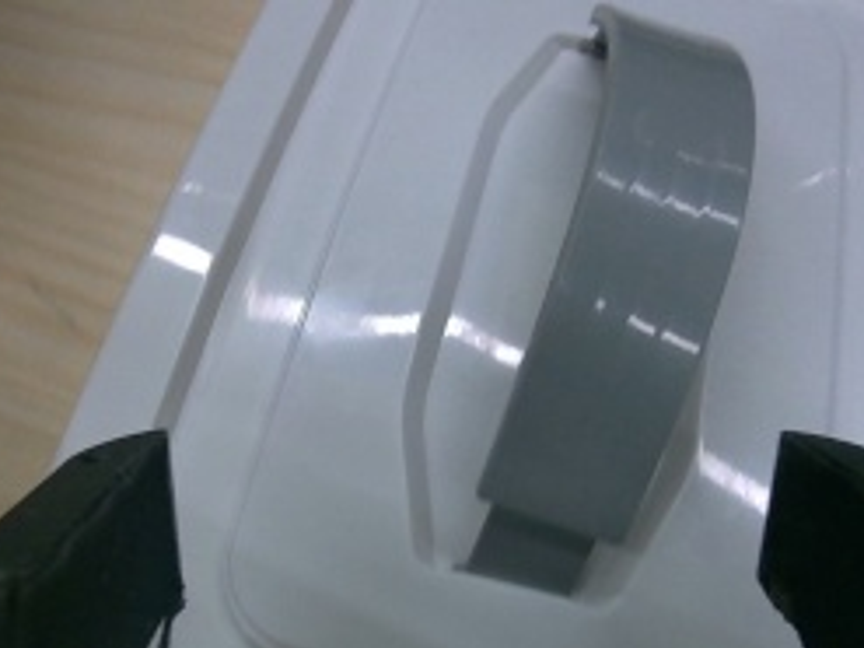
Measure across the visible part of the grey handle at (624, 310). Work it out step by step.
Physical size ≈ 2.4 cm
Opposite edges: (549, 292), (708, 331)
Size in pixels = √((708 − 549)² + (331 − 292)²) = 164 px
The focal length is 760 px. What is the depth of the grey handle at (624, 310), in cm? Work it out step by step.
Distance from the camera = focal length × physical size ÷ size in pixels = 760 × 2.4 ÷ 164 = 11.1 cm
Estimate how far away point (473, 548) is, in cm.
13.0
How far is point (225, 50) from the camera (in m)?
0.192
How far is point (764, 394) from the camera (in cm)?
15.0
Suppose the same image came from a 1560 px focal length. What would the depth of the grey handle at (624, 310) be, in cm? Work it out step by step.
Distance from the camera = focal length × physical size ÷ size in pixels = 1560 × 2.4 ÷ 164 = 22.8 cm
